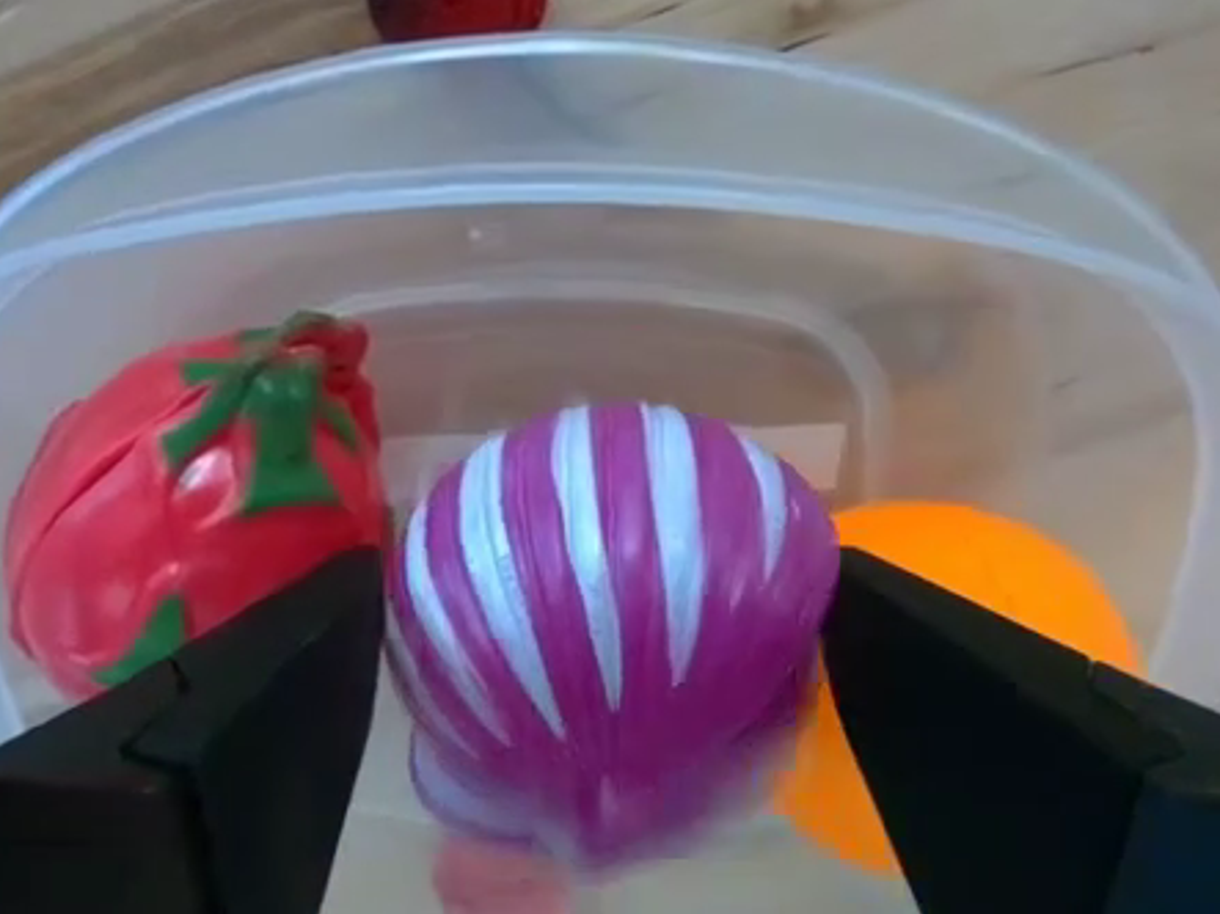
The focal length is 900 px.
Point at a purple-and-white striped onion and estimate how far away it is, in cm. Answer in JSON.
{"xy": [598, 620], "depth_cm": 8.3}
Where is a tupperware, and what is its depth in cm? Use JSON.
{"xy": [1193, 373], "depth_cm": 13.8}
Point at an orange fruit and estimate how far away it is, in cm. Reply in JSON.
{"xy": [990, 562], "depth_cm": 11.6}
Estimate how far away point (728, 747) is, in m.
0.091
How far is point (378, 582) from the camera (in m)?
0.100
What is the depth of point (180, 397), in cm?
9.7
